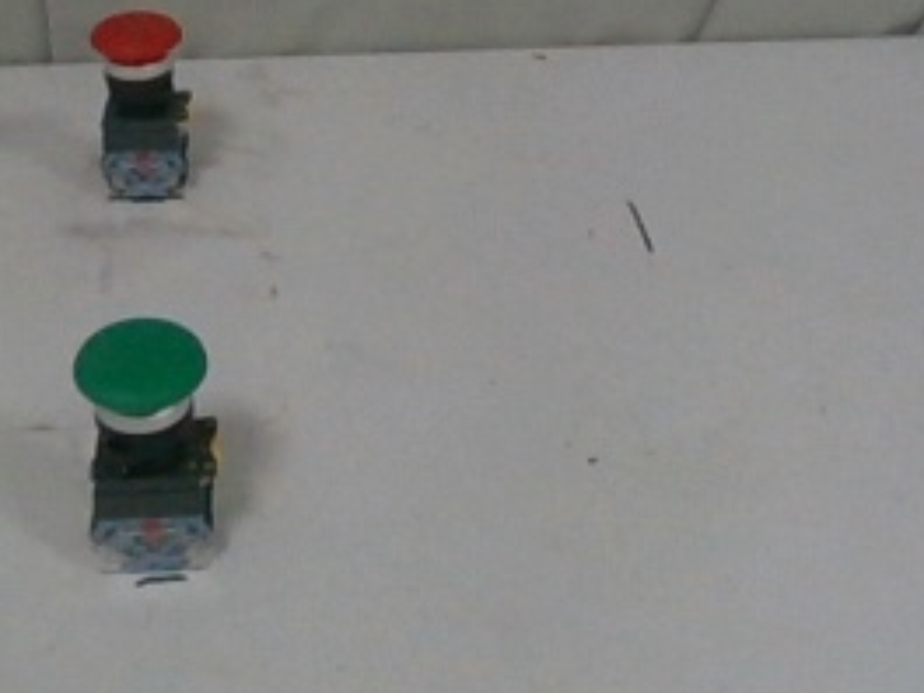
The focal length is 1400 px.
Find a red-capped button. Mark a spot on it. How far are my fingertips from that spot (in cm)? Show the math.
Where the fingertips would meet: pixel (392, 455), depth ≈ 10.0 cm
Red-capped button: pixel (145, 36), depth ≈ 58.3 cm
Ahead = object depth - fingertip depth = 58.3 - 10.0 = 48.3 cm
Right of the fingertips ≈ -6.5 cm
Down from the fingertips ≈ -6.7 cm
Total distance = sqrt(ahead^2 + right^2 + down^2) = sqrt(48.3^2 + (-6.5)^2 + (-6.7)^2) = 49.2 cm
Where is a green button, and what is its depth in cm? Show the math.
Pixel: (134, 369)
Opposite edges: (75, 367), (204, 367)
Span in the image = 204 - 75 = 129 px
Real span ≈ 3.7 cm
Distance = focal length * real span / span in the image = 1400 * 3.7 / 129 = 40.2 cm
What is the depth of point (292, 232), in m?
0.587
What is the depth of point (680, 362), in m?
0.515
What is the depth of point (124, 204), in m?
0.606
